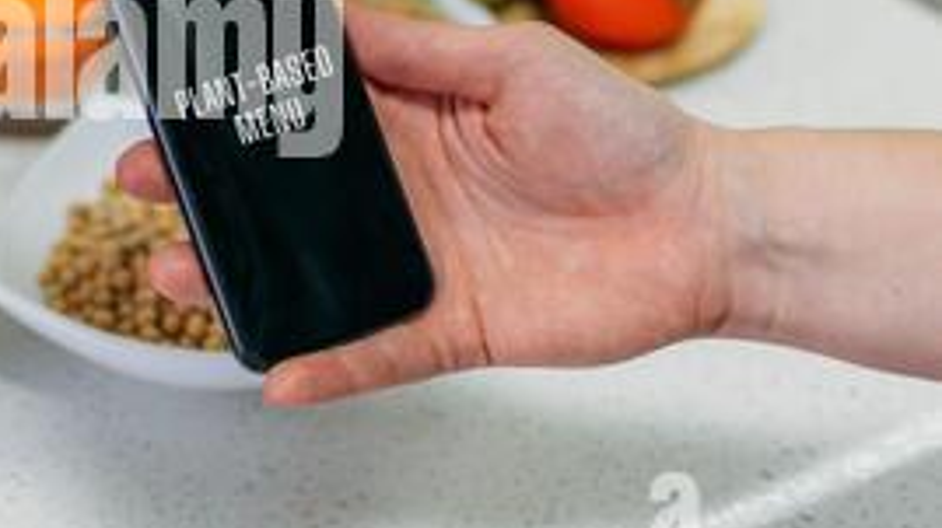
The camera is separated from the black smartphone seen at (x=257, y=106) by 0.937 metres.
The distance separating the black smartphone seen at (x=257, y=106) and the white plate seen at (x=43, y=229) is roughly 0.142 metres.
